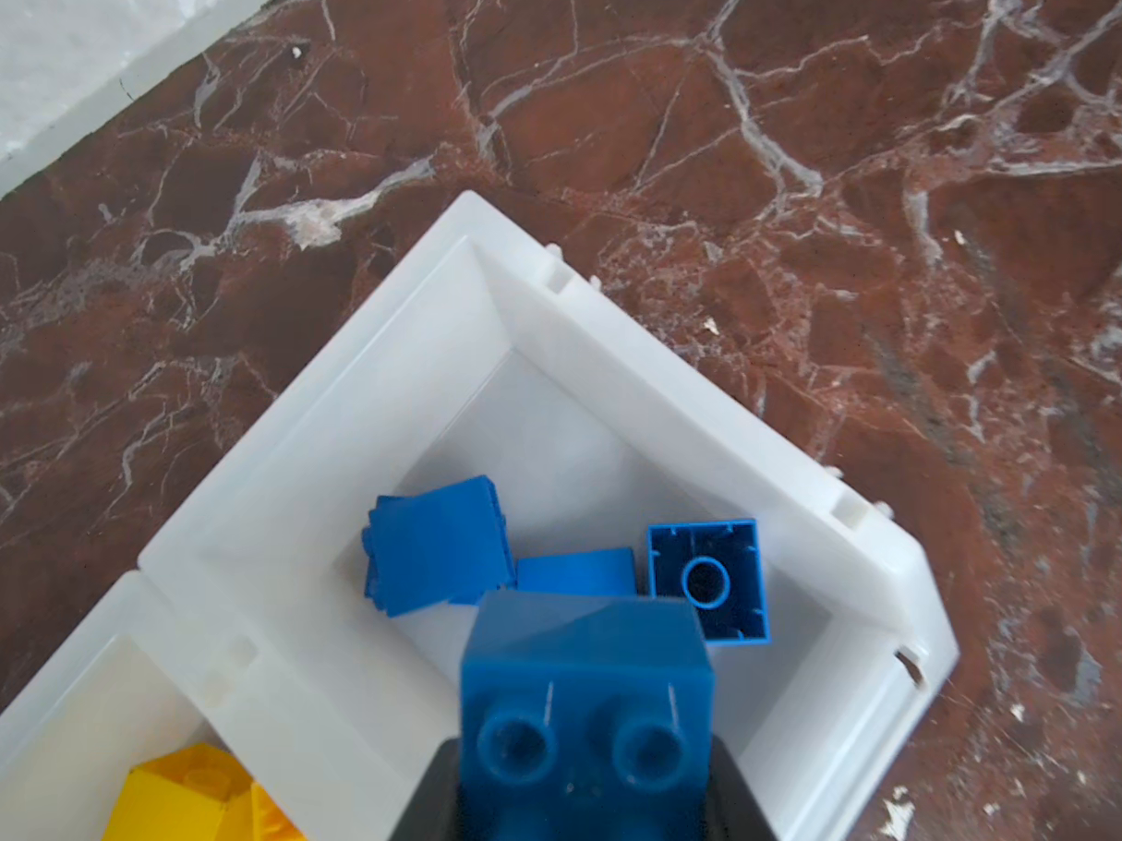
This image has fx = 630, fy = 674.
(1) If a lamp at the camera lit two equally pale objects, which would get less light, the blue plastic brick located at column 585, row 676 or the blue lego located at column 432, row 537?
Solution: the blue lego
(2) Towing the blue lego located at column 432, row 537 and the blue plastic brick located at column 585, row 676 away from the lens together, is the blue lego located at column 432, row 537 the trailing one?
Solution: no
